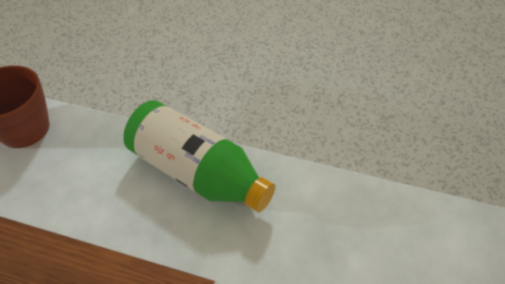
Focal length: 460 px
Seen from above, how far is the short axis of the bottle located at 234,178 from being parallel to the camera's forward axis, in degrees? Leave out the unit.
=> 36
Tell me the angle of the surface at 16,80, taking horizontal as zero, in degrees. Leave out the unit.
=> 81
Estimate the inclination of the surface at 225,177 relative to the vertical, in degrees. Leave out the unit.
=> 47
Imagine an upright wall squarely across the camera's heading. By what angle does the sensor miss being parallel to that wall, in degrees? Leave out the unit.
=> 51
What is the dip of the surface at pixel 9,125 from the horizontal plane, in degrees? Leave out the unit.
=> 81
